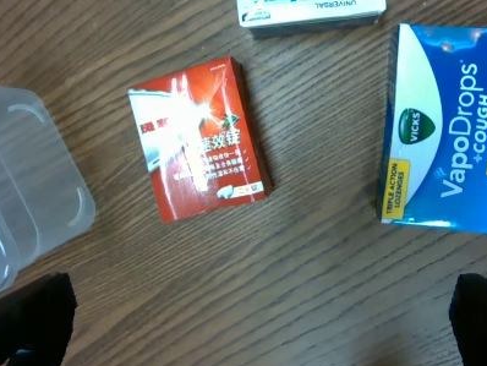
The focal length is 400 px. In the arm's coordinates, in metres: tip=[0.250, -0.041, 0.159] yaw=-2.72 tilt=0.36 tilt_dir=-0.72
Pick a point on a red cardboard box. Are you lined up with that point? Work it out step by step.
Red cardboard box: pixel (193, 123)
Spot straight below the gripper: (298, 178)
Error right in the image ≈ -0.062 m
Error up in the image ≈ 0.036 m
Image right, in the arm's axes = (cos(yaw), sin(yaw)) = (cos(-2.72), sin(-2.72)) = (-0.912, -0.409)
Image up, in the arm's axes = (-sin(yaw), cos(yaw)) = (0.409, -0.912)
Move = error right × image right + error up × image up = -0.062 × (-0.912, -0.409) + 0.036 × (0.409, -0.912) = (0.071, -0.007) m
Target = tip + move = (0.250, -0.041) + (0.071, -0.007) = (0.321, -0.048) m
Distance to move = √(0.071² + (-0.007)²) = 0.071 m
Lined up (within 0.02 m)? 0.071 ≥ 0.02, so no
